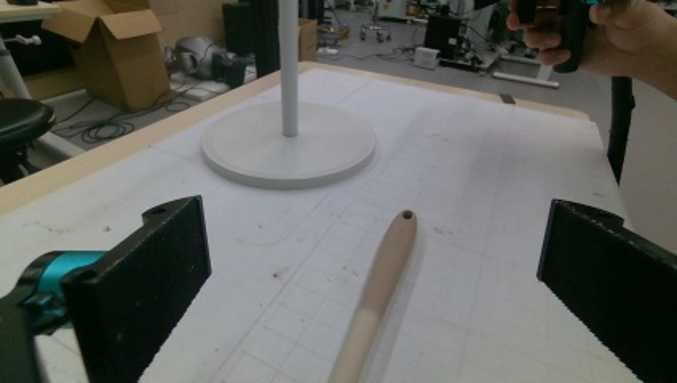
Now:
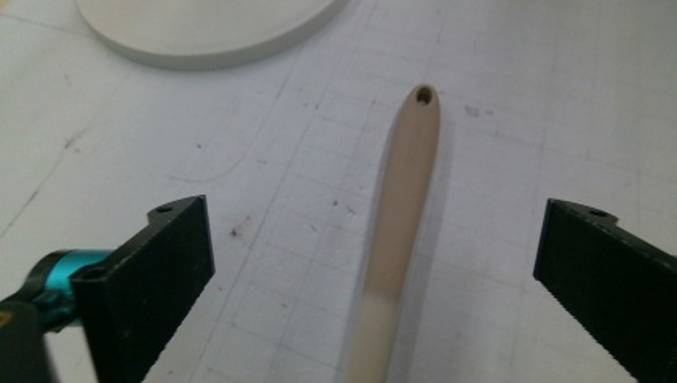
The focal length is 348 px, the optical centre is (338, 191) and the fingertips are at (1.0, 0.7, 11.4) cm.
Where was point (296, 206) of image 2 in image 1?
[319, 266]
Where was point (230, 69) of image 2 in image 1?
[287, 190]
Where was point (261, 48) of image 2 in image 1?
[309, 181]
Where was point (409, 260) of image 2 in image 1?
[391, 298]
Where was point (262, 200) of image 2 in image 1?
[297, 260]
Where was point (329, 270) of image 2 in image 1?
[336, 304]
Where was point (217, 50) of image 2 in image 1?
[282, 177]
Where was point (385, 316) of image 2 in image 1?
[372, 323]
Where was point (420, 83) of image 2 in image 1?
[406, 209]
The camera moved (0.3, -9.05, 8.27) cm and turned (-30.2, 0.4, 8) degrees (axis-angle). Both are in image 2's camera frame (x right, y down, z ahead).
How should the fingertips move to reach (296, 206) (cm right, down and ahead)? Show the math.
In image 1: (319, 266)
Lens distortion: small
With the camera's turn undone = (319, 266) rotated by (30.2, -0.4, -8) degrees = (314, 81)
Disparity in y = 81 - 206 = -125 px
Pixels from centre = 81 - 191 = -110 px
Depth = (focal length × move down - pixels from centre × move ahead) / disparity = (348 × (-9.05) - (-110) × 8.27) / (-125) = (-3149.4 - (-909.7)) / (-125) = -2239.7 / (-125) = 17.9 cm
Right of the camera = (x - centre x) × depth / focal length = (296 - 338) × 17.9 / 348 = -2.2 cm
Down from the camera = (y - centre y) × depth / focal length = (206 - 191) × 17.9 / 348 = 0.8 cm
Offset = (right, down, depth) - fingertips = (-2.2, 0.8, 17.9) - (1.0, 0.7, 11.4) = (-3.2, 0.1, 6.5) cm
Between the fingers? no
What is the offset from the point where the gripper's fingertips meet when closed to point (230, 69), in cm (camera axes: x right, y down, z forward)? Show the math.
In image 1: (287, 190)
Lens distortion: small
With the camera's turn undone = (287, 190) rotated by (30.2, -0.4, -8) degrees = (263, -3)
Disparity in y = -3 - 69 = -72 px
Pixels from centre = -3 - 191 = -194 px
Depth = (focal length × move down - pixels from centre × move ahead) / disparity = (348 × (-9.05) - (-194) × 8.27) / (-72) = (-3149.4 - (-1604.38)) / (-72) = -1545.02 / (-72) = 21.5 cm
Right of the camera = (x - centre x) × depth / focal length = (230 - 338) × 21.5 / 348 = -6.7 cm
Down from the camera = (y - centre y) × depth / focal length = (69 - 191) × 21.5 / 348 = -7.5 cm
Offset = (right, down, depth) - fingertips = (-6.7, -7.5, 21.5) - (1.0, 0.7, 11.4) = (-7.7, -8.2, 10.1) cm
Between the fingers? no
